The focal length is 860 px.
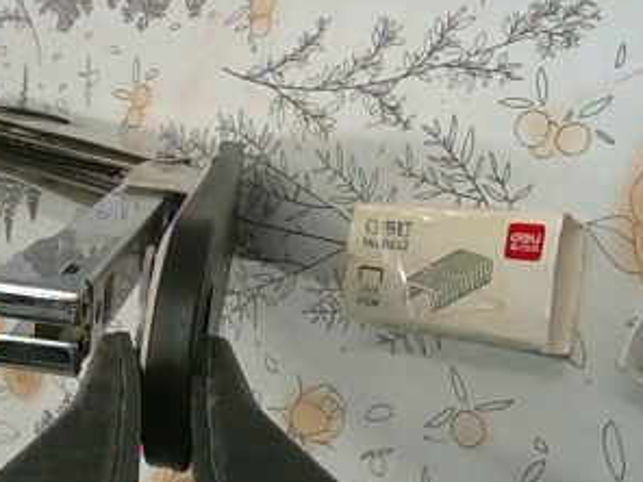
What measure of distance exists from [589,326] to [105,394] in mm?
134

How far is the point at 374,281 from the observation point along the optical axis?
22.2cm

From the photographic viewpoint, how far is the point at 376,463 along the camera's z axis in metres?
0.24

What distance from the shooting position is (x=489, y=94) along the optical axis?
23.1 cm

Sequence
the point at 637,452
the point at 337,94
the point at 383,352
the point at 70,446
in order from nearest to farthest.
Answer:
the point at 70,446
the point at 637,452
the point at 383,352
the point at 337,94

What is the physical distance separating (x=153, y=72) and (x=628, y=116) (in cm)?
16.8

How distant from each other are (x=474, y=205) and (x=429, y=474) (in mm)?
71

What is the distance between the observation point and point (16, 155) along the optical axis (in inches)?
12.35

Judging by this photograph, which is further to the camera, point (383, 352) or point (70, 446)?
point (383, 352)

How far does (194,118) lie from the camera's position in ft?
0.96

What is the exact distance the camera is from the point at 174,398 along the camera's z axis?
0.406ft

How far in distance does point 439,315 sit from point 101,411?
0.12 m

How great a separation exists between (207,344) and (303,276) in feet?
0.41

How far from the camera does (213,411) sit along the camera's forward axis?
0.341 feet

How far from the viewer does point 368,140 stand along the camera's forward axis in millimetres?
251

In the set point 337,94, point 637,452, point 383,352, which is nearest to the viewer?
point 637,452

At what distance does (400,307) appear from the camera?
0.713 feet

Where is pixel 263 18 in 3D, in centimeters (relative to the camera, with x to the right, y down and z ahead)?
(-1.9, -7.3, 28.1)

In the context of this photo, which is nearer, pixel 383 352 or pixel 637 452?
pixel 637 452

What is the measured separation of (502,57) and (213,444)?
0.539 ft

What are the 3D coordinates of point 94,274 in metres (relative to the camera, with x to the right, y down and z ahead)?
(-0.039, 0.006, 0.144)

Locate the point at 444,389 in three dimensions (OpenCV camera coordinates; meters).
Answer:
(0.031, 0.038, 0.228)

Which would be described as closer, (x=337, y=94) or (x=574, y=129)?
(x=574, y=129)
